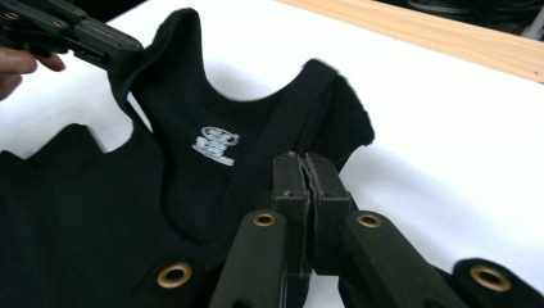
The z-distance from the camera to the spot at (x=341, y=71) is 28 cm.
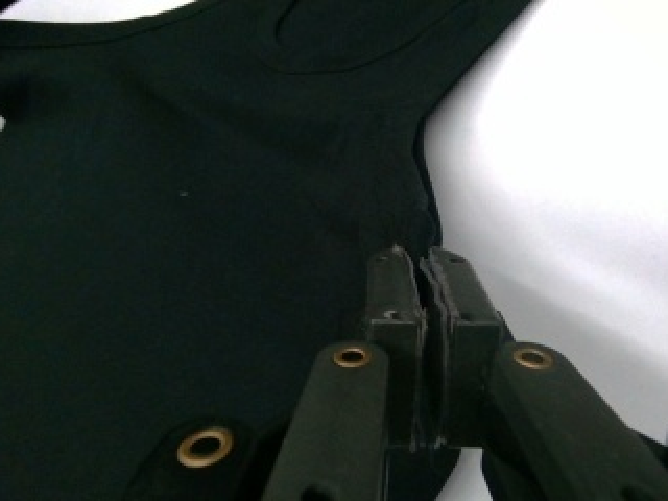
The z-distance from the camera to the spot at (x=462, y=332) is 7 cm.
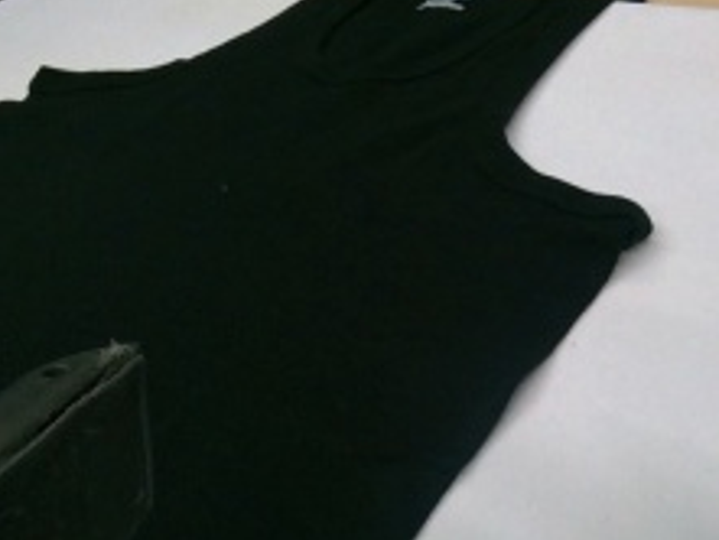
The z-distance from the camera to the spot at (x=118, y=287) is 28 cm.
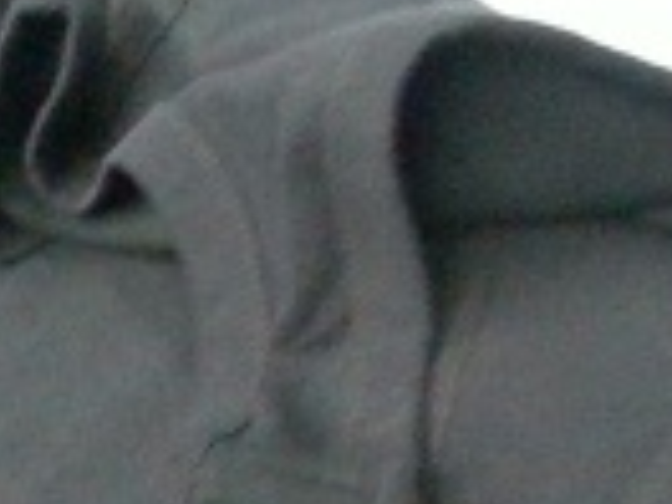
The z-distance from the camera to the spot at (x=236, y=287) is 21 cm.
